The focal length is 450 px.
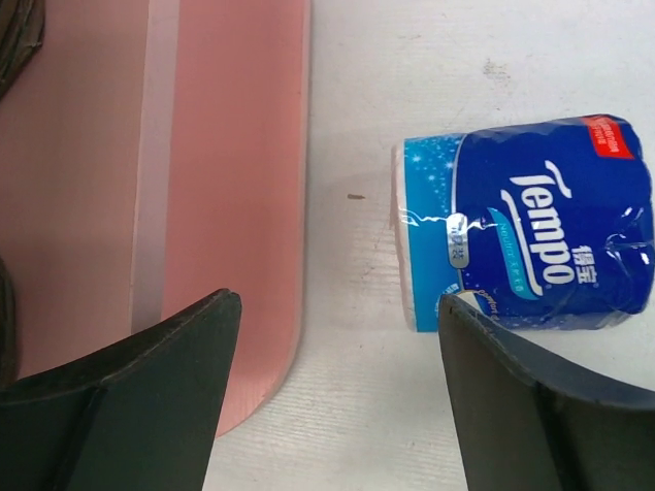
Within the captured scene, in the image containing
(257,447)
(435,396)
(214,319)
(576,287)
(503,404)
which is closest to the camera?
(503,404)

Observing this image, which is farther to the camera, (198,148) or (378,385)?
(198,148)

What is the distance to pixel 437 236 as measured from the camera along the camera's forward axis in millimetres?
197

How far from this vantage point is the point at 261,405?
0.30 m

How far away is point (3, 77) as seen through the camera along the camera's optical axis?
13.9cm

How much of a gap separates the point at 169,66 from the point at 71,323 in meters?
0.08

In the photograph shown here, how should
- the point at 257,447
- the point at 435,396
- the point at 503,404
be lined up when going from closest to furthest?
1. the point at 503,404
2. the point at 435,396
3. the point at 257,447

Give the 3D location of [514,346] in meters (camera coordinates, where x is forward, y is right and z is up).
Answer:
(0.095, 0.041, -0.022)

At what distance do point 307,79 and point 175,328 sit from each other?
255mm

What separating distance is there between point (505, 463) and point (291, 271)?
21.7 centimetres

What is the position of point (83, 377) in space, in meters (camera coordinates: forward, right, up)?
(0.080, -0.043, -0.023)

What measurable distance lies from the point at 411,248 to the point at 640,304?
0.10 meters

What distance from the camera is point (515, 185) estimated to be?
19.3cm

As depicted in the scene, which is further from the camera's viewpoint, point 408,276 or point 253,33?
point 253,33

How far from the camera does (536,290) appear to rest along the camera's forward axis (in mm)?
190

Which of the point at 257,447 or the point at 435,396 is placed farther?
the point at 257,447

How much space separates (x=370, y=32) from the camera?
327 mm

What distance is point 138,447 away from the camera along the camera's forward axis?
0.08m

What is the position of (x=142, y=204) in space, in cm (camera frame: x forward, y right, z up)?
(12.9, -5.2, 1.1)

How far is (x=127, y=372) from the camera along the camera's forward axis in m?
0.08

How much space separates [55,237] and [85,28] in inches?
2.53

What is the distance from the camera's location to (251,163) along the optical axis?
307mm

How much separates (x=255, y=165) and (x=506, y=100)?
0.581 ft
